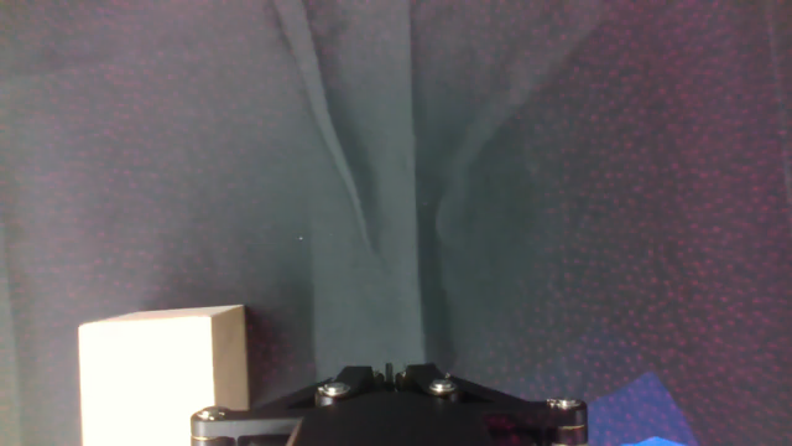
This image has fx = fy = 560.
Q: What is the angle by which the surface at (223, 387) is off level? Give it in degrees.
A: 90 deg.
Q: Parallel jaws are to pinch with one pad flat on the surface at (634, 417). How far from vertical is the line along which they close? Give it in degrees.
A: 0 deg.
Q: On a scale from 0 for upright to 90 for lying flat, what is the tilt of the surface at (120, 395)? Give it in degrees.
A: 88 deg.
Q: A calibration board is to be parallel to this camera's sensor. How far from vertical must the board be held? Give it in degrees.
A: 87 deg.
